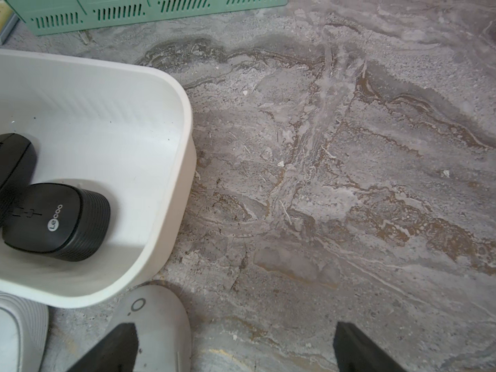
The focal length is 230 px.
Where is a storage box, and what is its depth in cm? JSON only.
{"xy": [102, 116], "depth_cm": 24.6}
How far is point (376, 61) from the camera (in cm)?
24.6
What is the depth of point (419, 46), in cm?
24.7
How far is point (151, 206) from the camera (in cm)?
21.8
